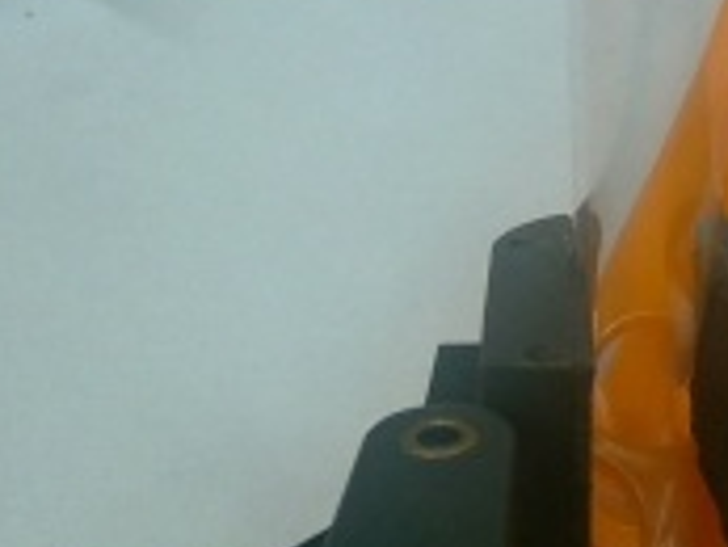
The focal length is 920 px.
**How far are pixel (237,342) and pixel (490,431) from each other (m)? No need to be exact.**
0.12 metres.

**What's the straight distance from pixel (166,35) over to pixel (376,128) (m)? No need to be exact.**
0.07 metres.

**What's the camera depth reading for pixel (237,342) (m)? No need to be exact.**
0.19 metres.

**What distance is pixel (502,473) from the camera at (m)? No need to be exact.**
0.07 metres.

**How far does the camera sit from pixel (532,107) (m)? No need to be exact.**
0.21 metres.

